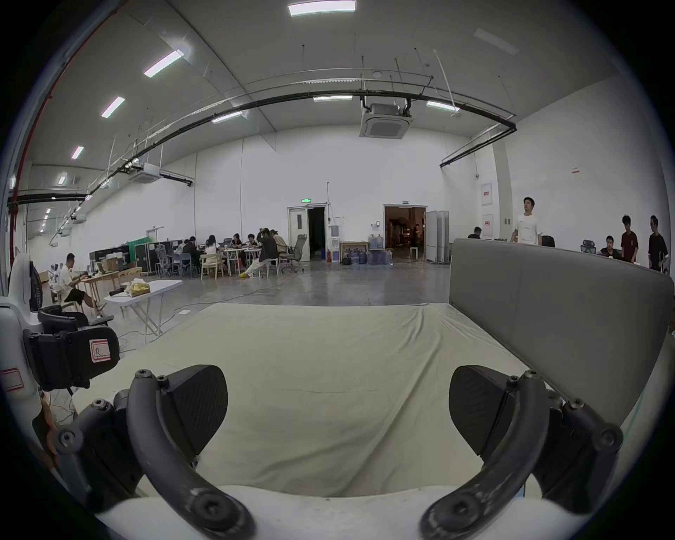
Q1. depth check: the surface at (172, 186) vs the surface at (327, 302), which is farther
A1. The surface at (172, 186).

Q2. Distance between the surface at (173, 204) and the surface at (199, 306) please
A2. Roughly 798 cm.

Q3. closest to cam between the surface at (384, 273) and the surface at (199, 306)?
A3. The surface at (199, 306).

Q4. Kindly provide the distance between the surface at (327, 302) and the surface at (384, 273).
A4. Roughly 260 cm.

